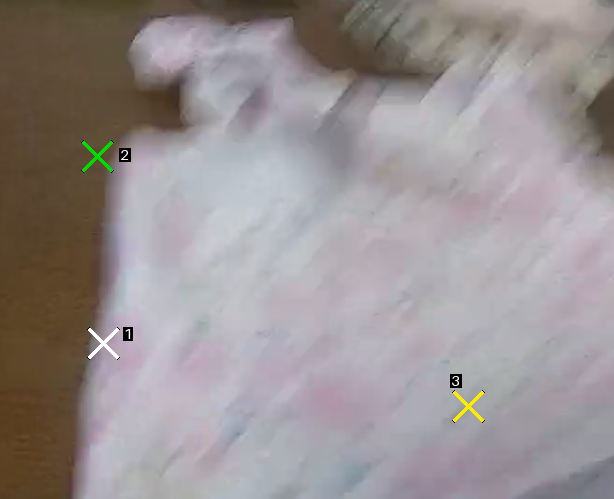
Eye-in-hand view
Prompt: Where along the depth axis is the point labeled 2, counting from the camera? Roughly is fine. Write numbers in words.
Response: three hundred thirty-one millimetres

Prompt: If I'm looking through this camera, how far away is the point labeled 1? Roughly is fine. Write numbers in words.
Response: two hundred twenty-six millimetres

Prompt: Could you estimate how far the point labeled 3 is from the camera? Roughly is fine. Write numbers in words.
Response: two hundred thirty-three millimetres

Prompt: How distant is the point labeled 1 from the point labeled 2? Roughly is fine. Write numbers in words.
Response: one hundred thirty-five millimetres

